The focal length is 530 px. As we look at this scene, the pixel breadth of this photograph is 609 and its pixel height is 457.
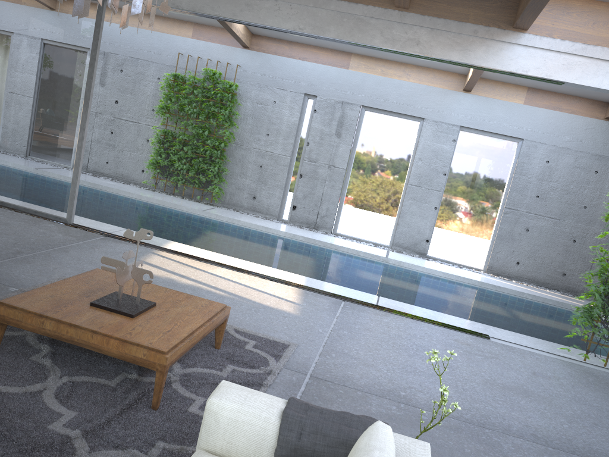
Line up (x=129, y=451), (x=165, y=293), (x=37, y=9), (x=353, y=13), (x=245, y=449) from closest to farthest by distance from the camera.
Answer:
(x=245, y=449), (x=129, y=451), (x=165, y=293), (x=353, y=13), (x=37, y=9)

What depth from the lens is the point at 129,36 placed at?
1046cm

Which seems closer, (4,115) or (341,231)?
(4,115)

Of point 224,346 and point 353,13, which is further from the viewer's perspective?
point 353,13

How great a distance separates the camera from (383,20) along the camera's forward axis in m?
5.43

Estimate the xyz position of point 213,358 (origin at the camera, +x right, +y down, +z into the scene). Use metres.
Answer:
(-0.64, 0.91, 3.71)

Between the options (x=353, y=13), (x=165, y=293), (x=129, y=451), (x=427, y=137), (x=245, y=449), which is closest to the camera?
(x=245, y=449)

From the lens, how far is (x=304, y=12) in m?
5.58

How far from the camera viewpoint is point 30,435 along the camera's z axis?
2.48 metres

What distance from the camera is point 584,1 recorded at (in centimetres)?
504

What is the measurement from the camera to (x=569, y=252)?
9355 mm

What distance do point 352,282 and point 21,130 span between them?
4.62 m

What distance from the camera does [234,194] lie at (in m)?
10.4

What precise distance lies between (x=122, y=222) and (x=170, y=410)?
5119mm

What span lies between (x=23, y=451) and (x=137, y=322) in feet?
3.14

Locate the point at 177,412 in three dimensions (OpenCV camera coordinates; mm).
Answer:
(-710, 1026, 2948)

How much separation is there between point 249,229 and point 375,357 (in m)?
5.12

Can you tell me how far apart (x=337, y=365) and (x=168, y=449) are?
69.2 inches

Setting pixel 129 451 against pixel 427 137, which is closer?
pixel 129 451

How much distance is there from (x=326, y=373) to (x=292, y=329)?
81cm

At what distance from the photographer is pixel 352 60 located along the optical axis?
978cm

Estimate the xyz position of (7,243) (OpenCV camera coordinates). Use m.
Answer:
(-2.97, 0.15, 5.27)

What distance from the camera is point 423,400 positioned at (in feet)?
12.5
